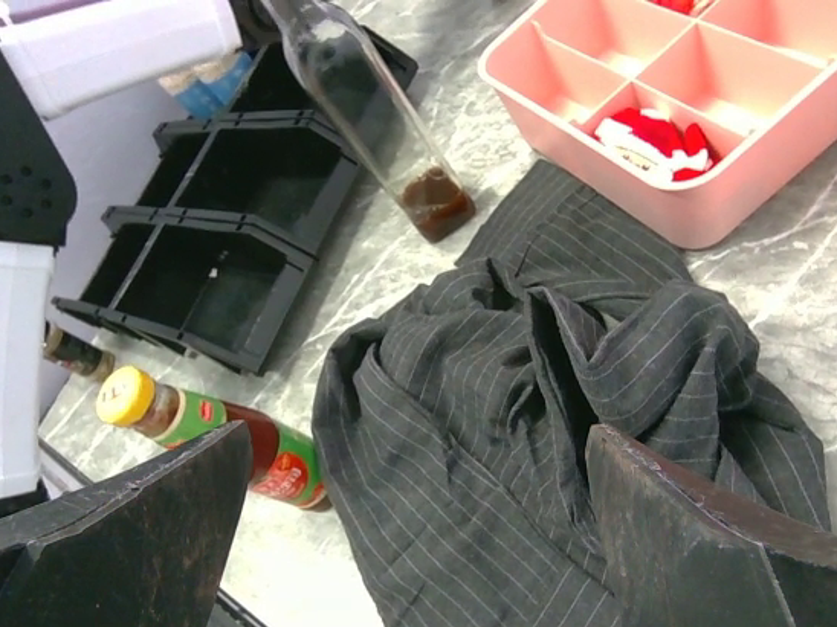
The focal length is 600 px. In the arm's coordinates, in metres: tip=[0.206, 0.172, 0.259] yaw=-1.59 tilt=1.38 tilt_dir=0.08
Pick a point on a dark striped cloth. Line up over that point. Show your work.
Dark striped cloth: at (460, 400)
Where the gripper would land: (636, 573)
Offset right in the picture ~ -0.091 m
Offset up in the picture ~ 0.112 m
Picture right, in the arm's axes = (cos(yaw), sin(yaw)) = (cos(-1.59), sin(-1.59)) = (-0.019, -1.000)
Picture up, in the arm's axes = (-sin(yaw), cos(yaw)) = (1.000, -0.019)
Move = offset right * picture right + offset up * picture up = -0.091 * (-0.019, -1.000) + 0.112 * (1.000, -0.019) = (0.114, 0.089) m
New position = tip + move = (0.206, 0.172) + (0.114, 0.089) = (0.320, 0.261) m
Distance to move = sqrt(0.114**2 + 0.089**2) = 0.145 m
Lined up to begin with (within 0.02 m)? 0.145 >= 0.02, so no
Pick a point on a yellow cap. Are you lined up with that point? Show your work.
Yellow cap: at (124, 400)
Where the gripper would land: (636, 573)
Offset right in the picture ~ -0.223 m
Offset up in the picture ~ 0.080 m
Picture right, in the arm's axes = (cos(yaw), sin(yaw)) = (cos(-1.59), sin(-1.59)) = (-0.019, -1.000)
Picture up, in the arm's axes = (-sin(yaw), cos(yaw)) = (1.000, -0.019)
Move = offset right * picture right + offset up * picture up = -0.223 * (-0.019, -1.000) + 0.080 * (1.000, -0.019) = (0.084, 0.221) m
New position = tip + move = (0.206, 0.172) + (0.084, 0.221) = (0.290, 0.393) m
Distance to move = sqrt(0.084**2 + 0.221**2) = 0.236 m
Lined up (within 0.02 m)? 0.236 >= 0.02, so no
